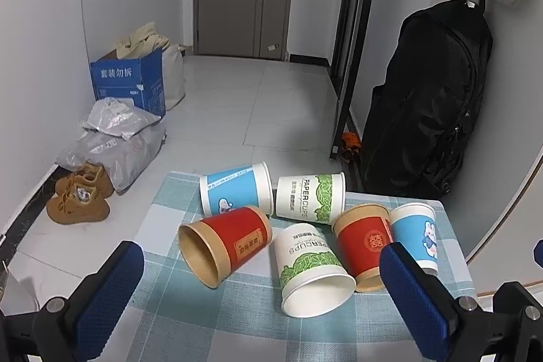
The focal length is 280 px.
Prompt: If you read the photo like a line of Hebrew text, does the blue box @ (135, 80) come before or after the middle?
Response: after

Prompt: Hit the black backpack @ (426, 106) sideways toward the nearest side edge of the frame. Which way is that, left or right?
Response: right

